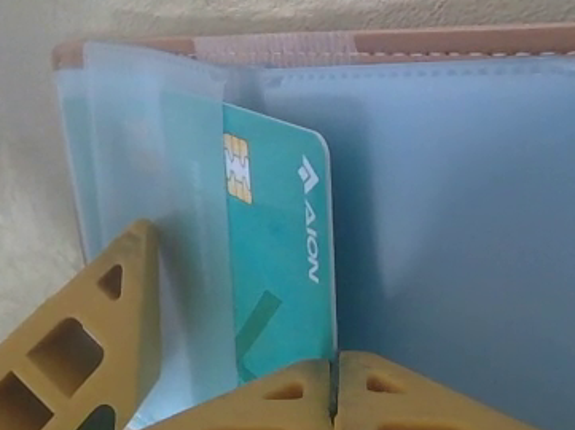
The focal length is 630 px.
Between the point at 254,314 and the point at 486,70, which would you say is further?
the point at 254,314

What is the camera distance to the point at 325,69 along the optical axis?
98 mm

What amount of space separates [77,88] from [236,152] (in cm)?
7.3

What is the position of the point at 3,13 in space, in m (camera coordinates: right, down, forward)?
(-0.082, -0.058, 0.182)

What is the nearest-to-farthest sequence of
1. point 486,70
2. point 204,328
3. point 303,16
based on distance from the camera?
point 486,70 → point 303,16 → point 204,328

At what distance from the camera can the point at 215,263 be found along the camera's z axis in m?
0.122

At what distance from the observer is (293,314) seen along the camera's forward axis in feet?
0.342

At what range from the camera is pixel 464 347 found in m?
0.094

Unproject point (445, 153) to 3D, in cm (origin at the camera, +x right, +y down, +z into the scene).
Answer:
(2.2, -0.9, 8.6)

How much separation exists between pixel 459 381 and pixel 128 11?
102mm

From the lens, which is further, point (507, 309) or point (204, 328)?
point (204, 328)

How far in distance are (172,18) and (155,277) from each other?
53mm

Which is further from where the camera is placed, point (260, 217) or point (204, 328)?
point (204, 328)

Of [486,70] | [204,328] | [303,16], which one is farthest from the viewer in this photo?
[204,328]

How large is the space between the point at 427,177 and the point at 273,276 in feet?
0.107

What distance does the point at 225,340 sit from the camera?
0.416ft

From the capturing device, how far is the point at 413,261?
0.312 feet

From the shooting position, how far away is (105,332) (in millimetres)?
120

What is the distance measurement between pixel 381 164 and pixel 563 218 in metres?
0.028

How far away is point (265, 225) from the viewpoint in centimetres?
10.5

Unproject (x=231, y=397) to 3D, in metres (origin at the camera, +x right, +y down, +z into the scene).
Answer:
(-0.007, 0.023, 0.081)

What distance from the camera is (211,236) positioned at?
121mm
